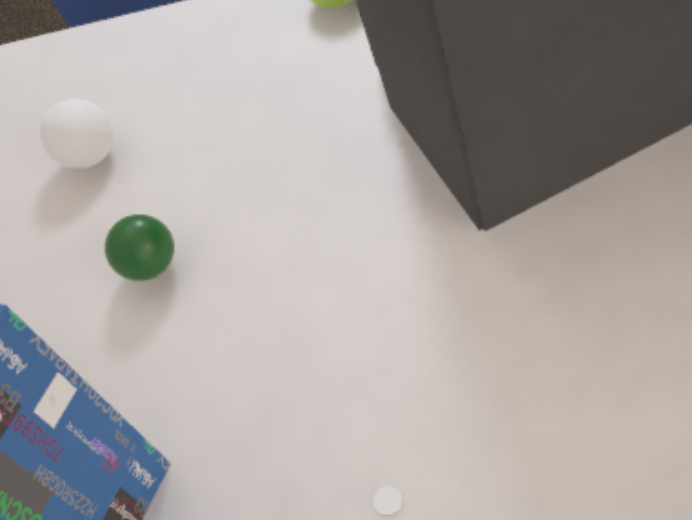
Q1. depth from camera for the ball at column 77, row 133
(a) 130.9 centimetres (b) 82.3 centimetres
A1. (b)

Q2. between the spot at column 106, row 159 and the spot at column 19, row 353 which is further from camera
(a) the spot at column 106, row 159 (b) the spot at column 19, row 353
A2. (a)

Q3. Is the spot at column 563, row 175 less than 50 centimetres away from where the picture was taken?
(a) Yes (b) No
A3. (b)

Q4. Please estimate how far the ball at column 77, row 133 lies from the spot at column 395, row 35.
(a) 34.2 centimetres (b) 22.1 centimetres
A4. (a)

Q5. Is the spot at column 395, row 35 further away from the camera than the spot at column 51, row 426?
(a) No (b) Yes
A5. (b)

Q6. Can you tell if the spot at column 680, row 33 is closer to the camera than the spot at column 75, row 295?
(a) Yes (b) No
A6. (a)

